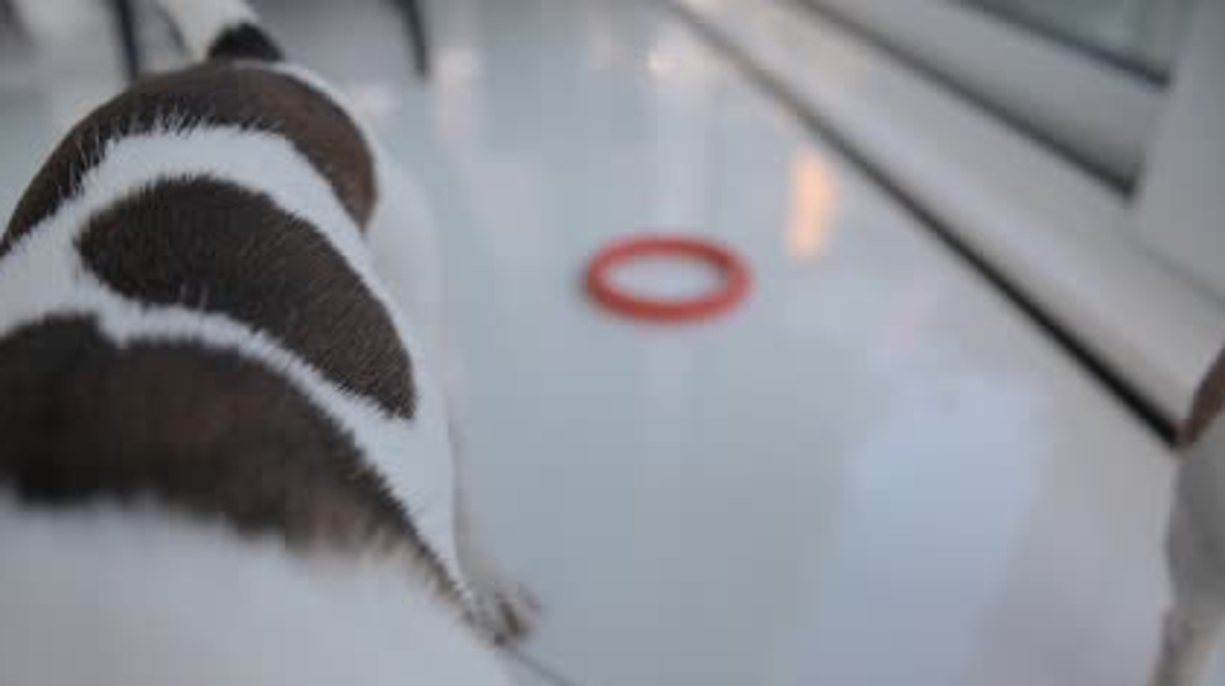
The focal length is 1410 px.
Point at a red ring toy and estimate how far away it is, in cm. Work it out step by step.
Position in the image: (667, 251)
Endpoints: (589, 274), (749, 280)
Span in pixels = sqrt((749 - 589)^2 + (280 - 274)^2) = 160 px
Real span: about 17.0 cm
Distance from the camera = focal length * real span / span in pixels = 1410 * 17.0 / 160 = 149.8 cm
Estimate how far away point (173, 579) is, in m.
0.632
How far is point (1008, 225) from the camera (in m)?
1.455
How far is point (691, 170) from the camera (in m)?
1.806
